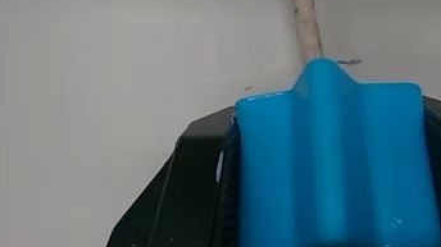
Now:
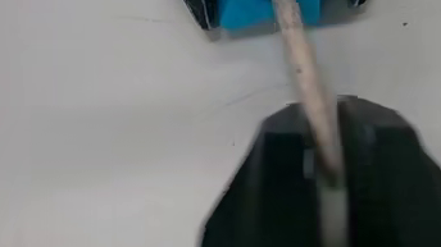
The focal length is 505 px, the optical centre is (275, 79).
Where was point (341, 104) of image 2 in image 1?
on the gripper
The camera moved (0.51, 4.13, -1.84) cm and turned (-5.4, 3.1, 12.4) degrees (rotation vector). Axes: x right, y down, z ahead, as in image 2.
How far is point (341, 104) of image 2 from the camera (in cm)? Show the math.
Same point in image 1: it moves with the camera, so can't triangulate
Depth by eye ≈ 9.7 cm
